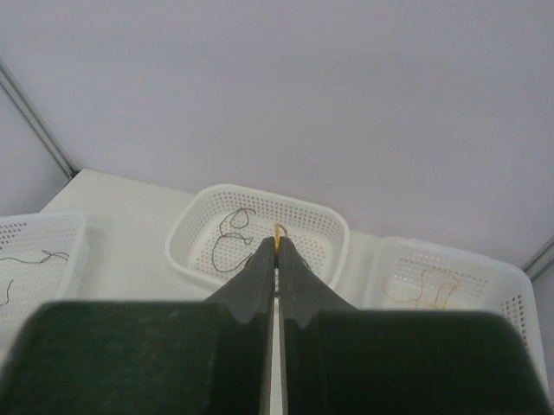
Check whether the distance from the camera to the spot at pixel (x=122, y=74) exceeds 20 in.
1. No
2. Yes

2.

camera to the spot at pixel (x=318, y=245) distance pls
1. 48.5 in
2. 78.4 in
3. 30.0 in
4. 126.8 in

3.

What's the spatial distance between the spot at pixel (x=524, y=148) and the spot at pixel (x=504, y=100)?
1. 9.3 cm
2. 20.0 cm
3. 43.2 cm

1.

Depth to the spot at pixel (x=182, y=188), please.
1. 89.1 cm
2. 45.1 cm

1.

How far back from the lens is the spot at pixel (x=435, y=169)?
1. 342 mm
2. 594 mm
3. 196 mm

2.

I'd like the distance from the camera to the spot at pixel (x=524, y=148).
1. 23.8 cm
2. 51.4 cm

2.

